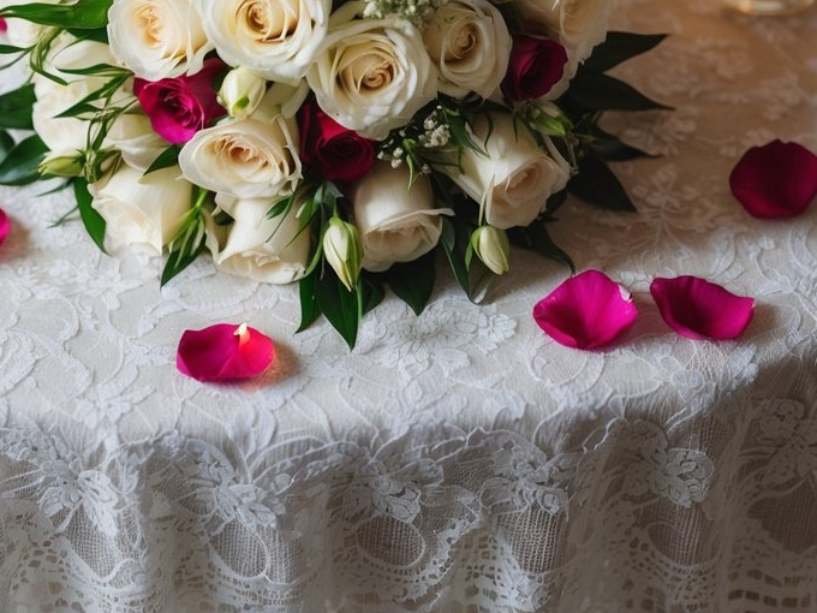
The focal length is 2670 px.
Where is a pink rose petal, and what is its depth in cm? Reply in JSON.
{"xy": [701, 308], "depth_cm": 108.6}
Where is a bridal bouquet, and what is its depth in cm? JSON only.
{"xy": [306, 21], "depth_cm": 101.8}
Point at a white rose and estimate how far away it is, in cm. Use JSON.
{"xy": [263, 5], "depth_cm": 102.4}
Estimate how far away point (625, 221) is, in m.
1.133
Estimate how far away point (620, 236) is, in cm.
112.8
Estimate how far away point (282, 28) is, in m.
1.021
